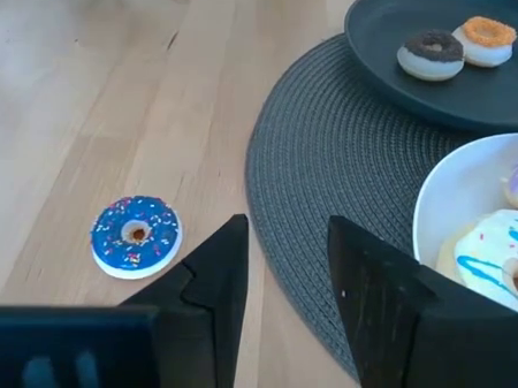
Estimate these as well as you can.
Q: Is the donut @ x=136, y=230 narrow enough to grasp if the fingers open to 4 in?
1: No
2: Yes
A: 2: Yes
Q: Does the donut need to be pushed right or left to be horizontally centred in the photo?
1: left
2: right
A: 2: right
